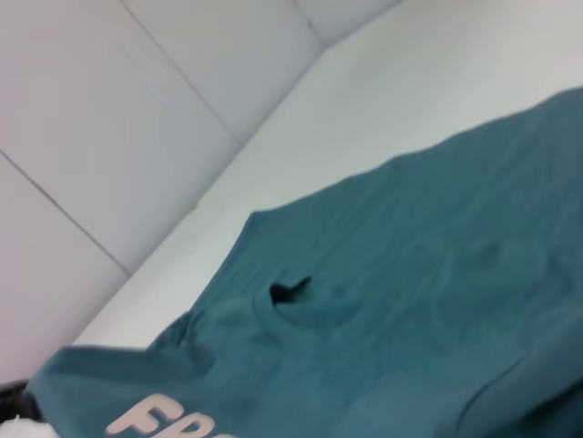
### What's the z-distance of the spot at pixel [68, 114] from the camera? Use inches.
around 40.4 in

### Straight-line distance, the spot at pixel [551, 310] to the spot at pixel [380, 19]? Use inches.
around 42.6 in

### Please estimate how far the spot at pixel [68, 114] lies from the spot at pixel [16, 15]. Use inches.
around 7.4 in

### Is the spot at pixel [246, 204] nearer than 60 in to the camera or not? Answer yes or no.
yes

